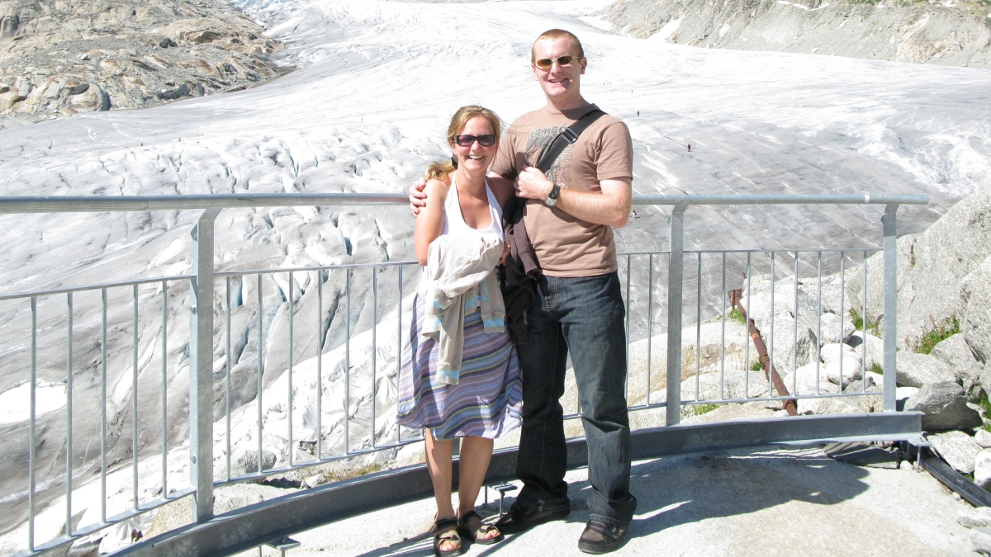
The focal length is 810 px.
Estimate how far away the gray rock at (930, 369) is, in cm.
475.8
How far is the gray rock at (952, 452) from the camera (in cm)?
389.1
